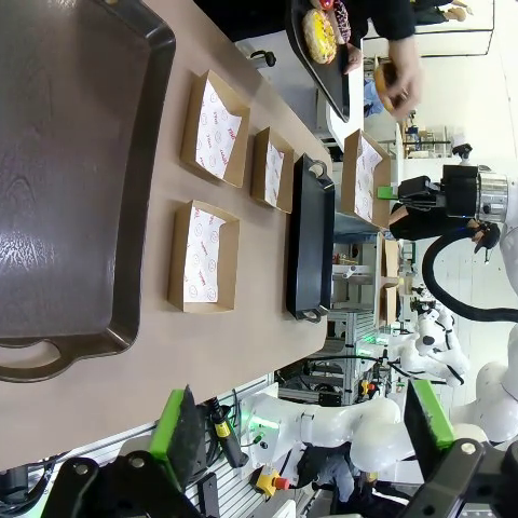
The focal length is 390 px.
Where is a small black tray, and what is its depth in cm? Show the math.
Pixel: (313, 194)
Endpoints: (307, 318), (313, 161)
Span in pixels = sqrt((313 - 307)**2 + (318 - 161)**2) = 157 px
True span ~ 40.7 cm
Distance = focal length * true span / span in pixels = 390 * 40.7 / 157 = 101.1 cm
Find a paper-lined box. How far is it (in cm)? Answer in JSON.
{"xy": [205, 231], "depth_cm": 55.8}
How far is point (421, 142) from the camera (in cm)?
469.8
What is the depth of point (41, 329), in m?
0.289
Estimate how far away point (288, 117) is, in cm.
84.8
